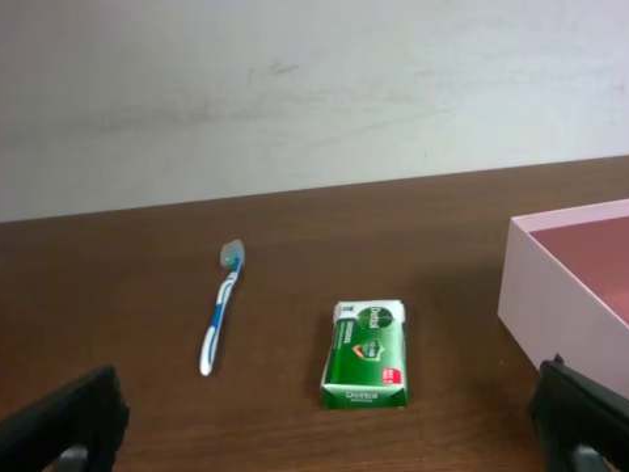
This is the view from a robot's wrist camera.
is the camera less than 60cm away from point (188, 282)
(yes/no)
yes
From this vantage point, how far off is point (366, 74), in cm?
55.0cm
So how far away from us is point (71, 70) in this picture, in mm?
551mm
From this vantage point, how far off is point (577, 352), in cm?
24.4cm
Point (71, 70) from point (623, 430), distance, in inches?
25.6in
